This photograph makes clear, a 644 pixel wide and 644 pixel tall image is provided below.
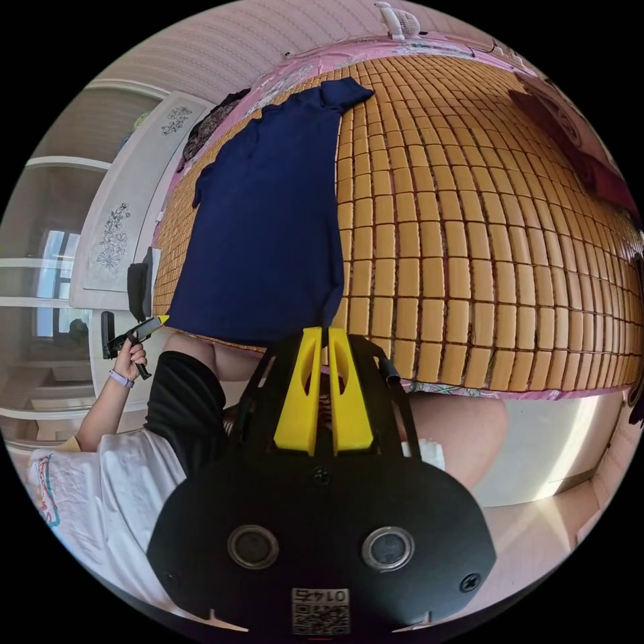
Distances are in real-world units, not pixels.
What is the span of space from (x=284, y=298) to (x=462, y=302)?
19.1 cm

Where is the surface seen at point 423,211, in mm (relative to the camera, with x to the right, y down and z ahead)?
(101, -116, 151)

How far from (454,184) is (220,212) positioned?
38.1cm

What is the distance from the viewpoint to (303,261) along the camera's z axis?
21.3 cm

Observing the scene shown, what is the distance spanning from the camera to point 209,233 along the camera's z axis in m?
0.31

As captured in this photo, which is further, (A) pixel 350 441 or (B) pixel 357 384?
(B) pixel 357 384

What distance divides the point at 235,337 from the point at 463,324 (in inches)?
10.91

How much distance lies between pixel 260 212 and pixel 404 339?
0.870 ft

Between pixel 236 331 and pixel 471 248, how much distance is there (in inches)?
11.81

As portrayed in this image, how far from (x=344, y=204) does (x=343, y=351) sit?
18.6cm

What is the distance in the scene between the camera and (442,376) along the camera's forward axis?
149 mm

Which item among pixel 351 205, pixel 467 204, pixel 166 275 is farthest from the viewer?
pixel 166 275

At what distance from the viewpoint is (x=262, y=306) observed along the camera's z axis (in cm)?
23.6

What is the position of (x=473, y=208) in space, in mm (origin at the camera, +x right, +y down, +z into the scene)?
(147, -117, 126)

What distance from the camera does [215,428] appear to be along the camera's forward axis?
31.9 centimetres

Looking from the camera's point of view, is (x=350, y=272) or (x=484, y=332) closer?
(x=484, y=332)

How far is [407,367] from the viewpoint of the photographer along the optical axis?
0.16 m

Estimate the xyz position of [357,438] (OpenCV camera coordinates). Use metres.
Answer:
(0.012, 0.038, 0.058)

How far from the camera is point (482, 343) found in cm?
13.0

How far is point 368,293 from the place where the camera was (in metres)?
0.18

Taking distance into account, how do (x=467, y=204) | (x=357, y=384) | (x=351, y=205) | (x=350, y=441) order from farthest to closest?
(x=351, y=205)
(x=467, y=204)
(x=357, y=384)
(x=350, y=441)

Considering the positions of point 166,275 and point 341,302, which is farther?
point 166,275

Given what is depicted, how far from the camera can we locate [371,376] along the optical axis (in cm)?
8.1
